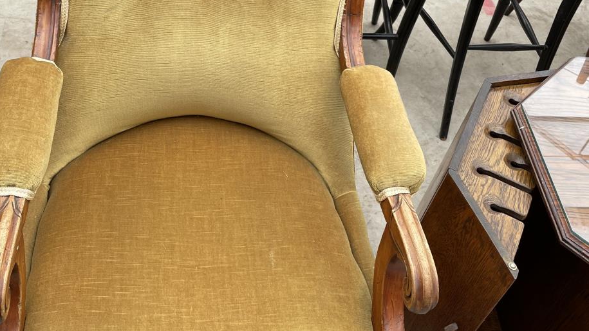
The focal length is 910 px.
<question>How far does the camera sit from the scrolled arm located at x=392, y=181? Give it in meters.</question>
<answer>It's roughly 1.28 m from the lens.</answer>
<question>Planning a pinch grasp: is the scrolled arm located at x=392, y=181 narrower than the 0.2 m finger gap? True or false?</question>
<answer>True</answer>
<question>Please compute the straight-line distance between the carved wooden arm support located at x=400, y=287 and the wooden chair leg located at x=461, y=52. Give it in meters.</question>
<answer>Approximately 1.04 m.</answer>
